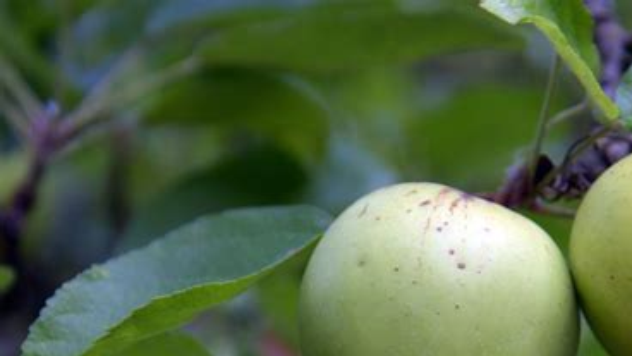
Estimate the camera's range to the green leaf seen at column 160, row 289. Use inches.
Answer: 17.4 inches
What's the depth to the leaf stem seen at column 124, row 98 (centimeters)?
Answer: 58.2 centimeters
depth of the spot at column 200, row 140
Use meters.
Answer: 0.775 meters
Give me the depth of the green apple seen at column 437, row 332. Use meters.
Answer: 0.386 meters
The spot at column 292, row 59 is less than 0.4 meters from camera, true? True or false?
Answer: false
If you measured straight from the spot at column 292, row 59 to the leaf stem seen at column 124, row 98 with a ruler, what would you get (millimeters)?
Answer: 59 millimeters
